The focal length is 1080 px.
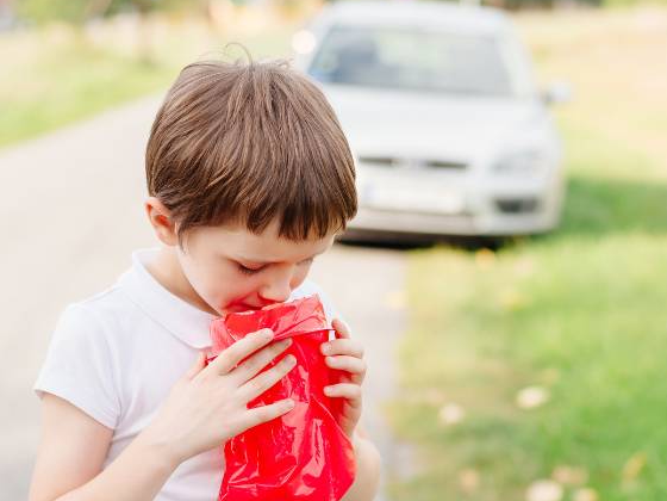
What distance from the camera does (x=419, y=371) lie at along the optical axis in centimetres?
471

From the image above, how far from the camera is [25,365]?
4695 millimetres

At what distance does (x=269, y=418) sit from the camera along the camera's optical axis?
124 cm

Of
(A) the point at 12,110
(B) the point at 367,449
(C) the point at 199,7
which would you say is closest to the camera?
(B) the point at 367,449

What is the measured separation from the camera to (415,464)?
12.4ft

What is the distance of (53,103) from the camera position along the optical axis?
1825 centimetres

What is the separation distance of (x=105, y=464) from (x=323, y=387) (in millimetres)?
291

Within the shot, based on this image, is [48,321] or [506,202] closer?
[48,321]

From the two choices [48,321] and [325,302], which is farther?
[48,321]

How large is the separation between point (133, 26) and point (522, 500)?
44599mm

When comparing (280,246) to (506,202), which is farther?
(506,202)

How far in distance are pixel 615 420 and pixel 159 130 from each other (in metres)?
3.07

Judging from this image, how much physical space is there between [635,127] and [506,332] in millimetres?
11233

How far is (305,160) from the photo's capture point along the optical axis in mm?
1236

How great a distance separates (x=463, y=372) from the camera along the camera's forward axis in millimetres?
4656

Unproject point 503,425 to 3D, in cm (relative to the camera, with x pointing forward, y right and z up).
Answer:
(403, 64, -66)

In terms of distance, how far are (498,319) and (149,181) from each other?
14.2ft

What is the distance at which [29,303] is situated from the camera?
5.66 m

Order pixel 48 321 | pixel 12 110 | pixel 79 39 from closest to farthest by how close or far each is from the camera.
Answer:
pixel 48 321, pixel 12 110, pixel 79 39

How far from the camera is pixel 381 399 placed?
4.43 m

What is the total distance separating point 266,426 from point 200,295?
7.5 inches

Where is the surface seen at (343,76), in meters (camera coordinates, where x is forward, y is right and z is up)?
(7.78, 0.08, 1.24)

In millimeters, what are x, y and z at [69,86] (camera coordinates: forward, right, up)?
(21833, -5188, 3226)
